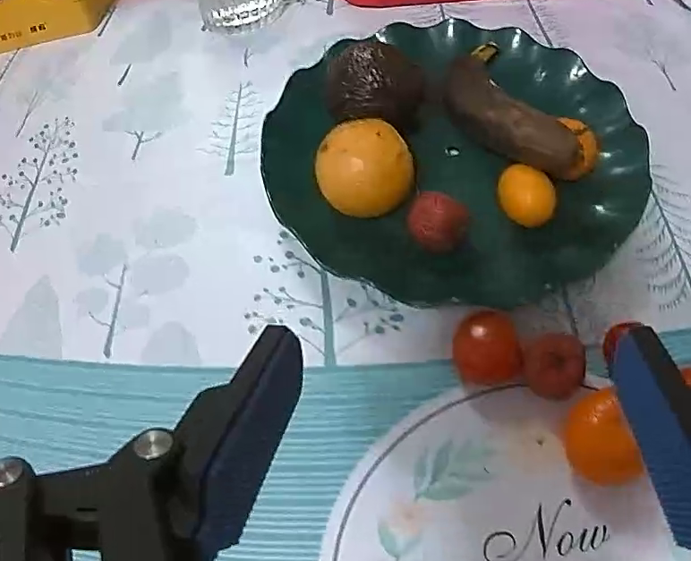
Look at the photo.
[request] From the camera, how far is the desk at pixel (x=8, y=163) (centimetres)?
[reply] The desk at pixel (x=8, y=163) sits about 37.9 cm away.
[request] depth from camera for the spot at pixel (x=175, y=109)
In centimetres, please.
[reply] 38.9 cm from the camera.
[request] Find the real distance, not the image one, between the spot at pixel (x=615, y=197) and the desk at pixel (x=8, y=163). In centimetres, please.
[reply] They're about 44.5 cm apart.
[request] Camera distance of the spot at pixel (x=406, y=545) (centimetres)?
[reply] It's 22.6 cm away.
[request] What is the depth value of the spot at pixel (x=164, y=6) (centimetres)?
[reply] 47.8 cm.
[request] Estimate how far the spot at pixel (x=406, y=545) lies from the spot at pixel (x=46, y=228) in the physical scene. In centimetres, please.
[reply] I'd say 29.5 cm.
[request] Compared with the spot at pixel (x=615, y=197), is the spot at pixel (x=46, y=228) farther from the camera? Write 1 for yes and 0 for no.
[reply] 1
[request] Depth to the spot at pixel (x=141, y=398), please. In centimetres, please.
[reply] Somewhere near 27.4 cm.
